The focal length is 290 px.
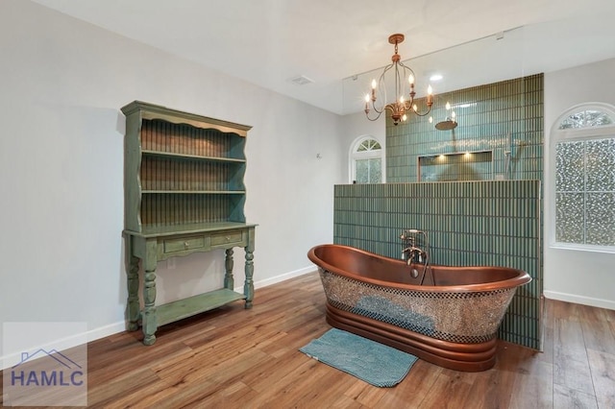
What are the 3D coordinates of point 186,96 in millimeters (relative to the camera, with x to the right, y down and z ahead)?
(-1291, -1157, 3150)

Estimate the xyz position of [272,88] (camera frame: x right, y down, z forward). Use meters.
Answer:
(-0.48, -1.58, 4.01)

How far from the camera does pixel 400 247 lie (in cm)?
319

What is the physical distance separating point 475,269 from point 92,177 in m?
3.42

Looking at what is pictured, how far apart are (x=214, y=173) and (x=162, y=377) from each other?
2.05 m

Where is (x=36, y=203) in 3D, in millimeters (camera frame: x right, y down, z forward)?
(-2081, -11, 2256)

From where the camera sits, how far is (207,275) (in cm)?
336

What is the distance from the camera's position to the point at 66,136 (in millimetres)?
2387

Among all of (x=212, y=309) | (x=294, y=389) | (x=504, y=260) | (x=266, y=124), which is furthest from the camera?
(x=266, y=124)

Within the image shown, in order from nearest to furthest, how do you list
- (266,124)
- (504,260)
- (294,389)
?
(294,389)
(504,260)
(266,124)

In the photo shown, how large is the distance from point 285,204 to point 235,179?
3.60ft

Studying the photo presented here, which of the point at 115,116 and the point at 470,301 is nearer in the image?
the point at 470,301

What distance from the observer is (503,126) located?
321cm

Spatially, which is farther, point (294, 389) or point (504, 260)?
point (504, 260)

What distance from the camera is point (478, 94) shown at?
3.31 meters

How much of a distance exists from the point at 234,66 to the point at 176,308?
8.69 feet

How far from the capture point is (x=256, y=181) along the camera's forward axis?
3.88 meters

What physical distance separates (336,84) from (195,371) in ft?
11.6

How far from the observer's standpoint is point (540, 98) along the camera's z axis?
3.55 m

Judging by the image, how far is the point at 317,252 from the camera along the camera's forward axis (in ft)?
10.4

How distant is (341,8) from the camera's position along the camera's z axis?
7.51ft

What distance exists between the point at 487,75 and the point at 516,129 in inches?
27.1
